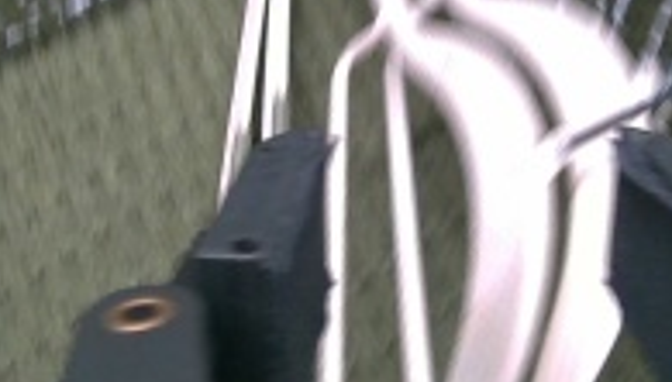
Operator: Given 19 cm, is point (8, 115) nearer the camera than that? Return JSON.
Robot: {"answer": false}
Operator: Where along the depth axis is point (659, 104), counting from the camera (cm)? Return JSON.
Robot: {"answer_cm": 21.3}
Operator: Checking: how far is point (198, 287) from point (277, 366) (cm)? Return JSON.
Robot: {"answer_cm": 1.1}
Operator: Give me the depth of point (277, 366). Measure in cm. Return JSON.
Robot: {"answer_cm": 7.8}
Operator: Need depth of point (67, 77) from the camera. Measure in cm. Return JSON.
Robot: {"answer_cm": 32.1}
Operator: what's the real distance point (659, 104) to point (187, 228)
Measure in cm. Return JSON.
Robot: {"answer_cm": 16.5}
Operator: Does the gap between the lens and point (349, 359) exceed 12 cm? Return JSON.
Robot: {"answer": true}
Operator: Not the pixel distance, the real one: how far is point (8, 115) from point (67, 77) (cm)? Return JSON.
Robot: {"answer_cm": 2.8}
